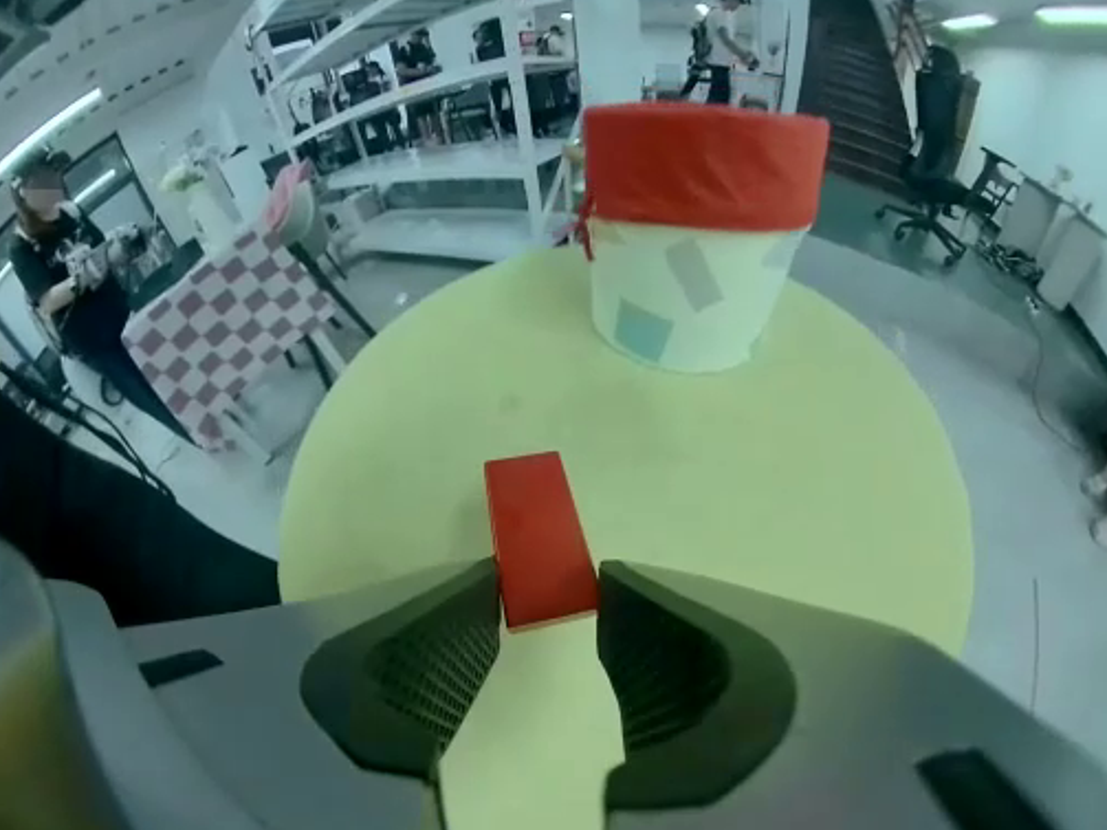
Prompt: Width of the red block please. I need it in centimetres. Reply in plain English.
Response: The real-world width of the red block is close to 4 cm.

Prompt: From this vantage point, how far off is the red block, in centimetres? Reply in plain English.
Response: The red block lies at roughly 12 cm from the camera.

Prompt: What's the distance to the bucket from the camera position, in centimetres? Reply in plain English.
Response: The depth of the bucket is 17 cm.

